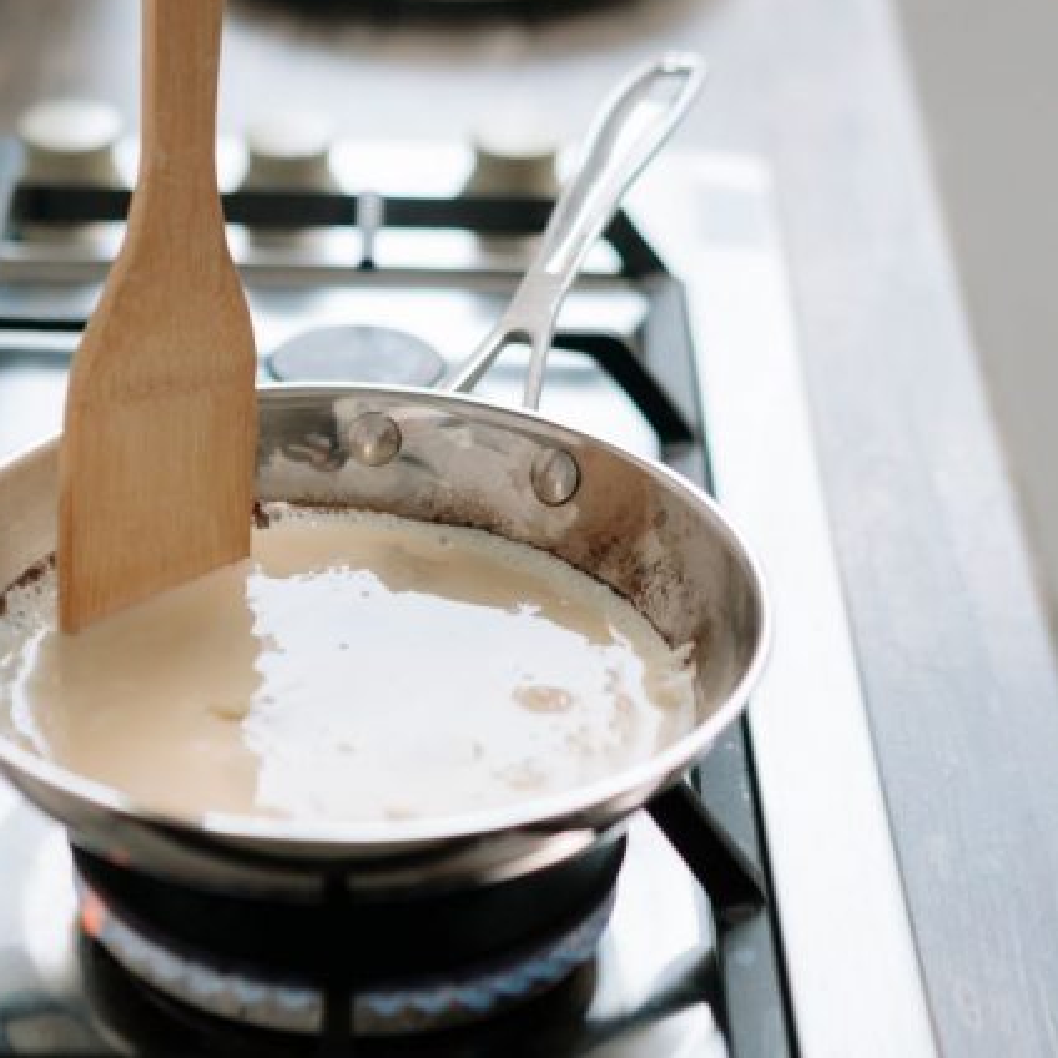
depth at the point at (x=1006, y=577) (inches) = 46
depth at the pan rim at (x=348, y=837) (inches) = 36
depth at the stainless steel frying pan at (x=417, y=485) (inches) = 43
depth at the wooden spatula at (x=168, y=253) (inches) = 41
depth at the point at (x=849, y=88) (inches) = 58
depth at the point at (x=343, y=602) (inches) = 42
